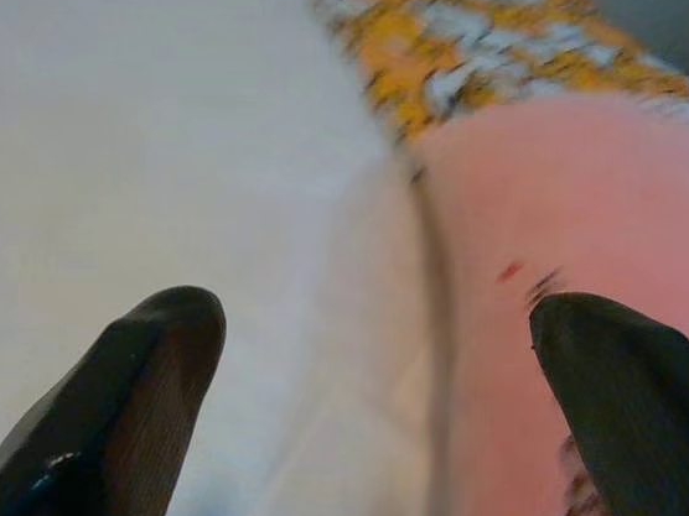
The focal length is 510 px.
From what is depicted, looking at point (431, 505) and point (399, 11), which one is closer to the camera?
point (431, 505)

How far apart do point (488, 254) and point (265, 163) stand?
21.2cm

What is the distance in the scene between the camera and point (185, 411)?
8.5cm

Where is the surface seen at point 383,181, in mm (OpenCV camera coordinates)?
(34, -67, 443)

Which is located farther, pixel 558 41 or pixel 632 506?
pixel 558 41

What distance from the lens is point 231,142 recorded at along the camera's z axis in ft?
1.397

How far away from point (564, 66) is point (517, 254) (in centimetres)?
65.4

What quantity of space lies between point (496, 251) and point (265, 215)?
17.1cm

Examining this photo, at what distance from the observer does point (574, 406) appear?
0.295 feet

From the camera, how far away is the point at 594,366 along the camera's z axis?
8.4cm

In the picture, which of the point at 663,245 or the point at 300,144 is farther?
the point at 300,144

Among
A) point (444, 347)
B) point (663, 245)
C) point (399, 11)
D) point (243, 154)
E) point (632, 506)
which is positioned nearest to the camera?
point (632, 506)

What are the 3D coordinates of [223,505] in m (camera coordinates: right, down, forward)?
(-0.053, 0.109, 0.220)

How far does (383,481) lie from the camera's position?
0.248 m

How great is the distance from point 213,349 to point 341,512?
169 mm

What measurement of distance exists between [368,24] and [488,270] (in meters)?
0.516

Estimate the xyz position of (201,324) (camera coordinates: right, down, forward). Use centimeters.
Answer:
(-2.6, 1.2, 9.1)

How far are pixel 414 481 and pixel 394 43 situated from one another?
0.558 metres

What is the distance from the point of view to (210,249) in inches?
13.06

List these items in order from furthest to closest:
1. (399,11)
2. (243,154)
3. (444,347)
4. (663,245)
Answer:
(399,11) > (243,154) > (444,347) > (663,245)

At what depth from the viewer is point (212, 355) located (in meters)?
0.098

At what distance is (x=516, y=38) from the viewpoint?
0.814m

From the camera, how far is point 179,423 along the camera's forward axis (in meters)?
0.081
